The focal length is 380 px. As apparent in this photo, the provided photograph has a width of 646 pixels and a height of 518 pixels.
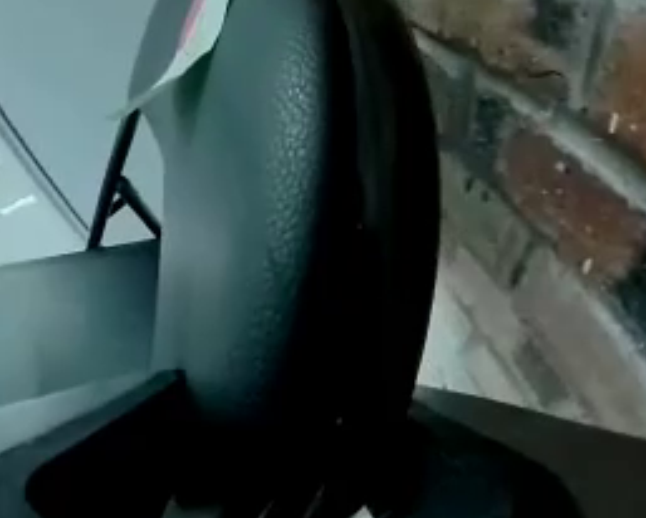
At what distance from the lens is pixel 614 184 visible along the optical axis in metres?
0.122

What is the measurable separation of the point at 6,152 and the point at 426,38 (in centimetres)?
86.4

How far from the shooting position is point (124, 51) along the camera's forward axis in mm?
587

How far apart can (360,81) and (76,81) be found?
2.561ft

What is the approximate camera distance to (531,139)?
0.153m

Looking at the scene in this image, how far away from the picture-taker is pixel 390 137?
0.061 meters

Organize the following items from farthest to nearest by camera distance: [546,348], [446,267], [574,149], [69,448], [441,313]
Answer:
[441,313] → [446,267] → [546,348] → [574,149] → [69,448]

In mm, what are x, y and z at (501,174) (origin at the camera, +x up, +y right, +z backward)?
(40, 92, -185)

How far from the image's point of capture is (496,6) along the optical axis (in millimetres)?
132

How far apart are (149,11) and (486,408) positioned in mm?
758

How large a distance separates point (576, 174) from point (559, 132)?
0.060 feet

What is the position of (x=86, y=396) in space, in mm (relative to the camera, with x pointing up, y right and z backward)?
(-32, -50, -73)

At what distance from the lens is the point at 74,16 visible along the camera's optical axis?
0.498m

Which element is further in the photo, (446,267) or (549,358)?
(446,267)

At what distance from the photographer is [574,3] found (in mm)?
100

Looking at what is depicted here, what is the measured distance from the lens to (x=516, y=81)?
5.72 inches

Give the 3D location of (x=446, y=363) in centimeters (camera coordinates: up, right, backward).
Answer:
(-10.5, 12.2, -37.9)

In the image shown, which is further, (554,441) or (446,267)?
(446,267)

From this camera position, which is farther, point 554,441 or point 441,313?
point 441,313

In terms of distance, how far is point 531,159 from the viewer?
6.27 inches

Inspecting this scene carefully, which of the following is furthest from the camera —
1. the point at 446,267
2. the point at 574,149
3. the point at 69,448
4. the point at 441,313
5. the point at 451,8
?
the point at 441,313

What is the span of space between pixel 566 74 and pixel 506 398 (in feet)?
0.759

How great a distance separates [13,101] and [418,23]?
781 mm
